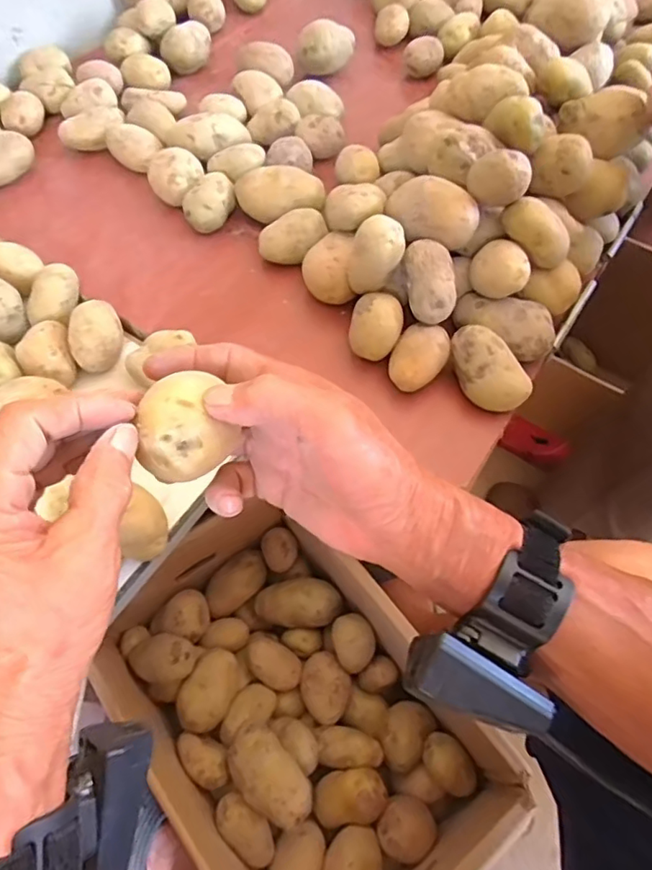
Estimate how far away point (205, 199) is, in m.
0.599
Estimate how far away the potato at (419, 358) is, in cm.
51.2
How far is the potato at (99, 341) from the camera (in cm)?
53.3
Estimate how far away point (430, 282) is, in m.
0.489
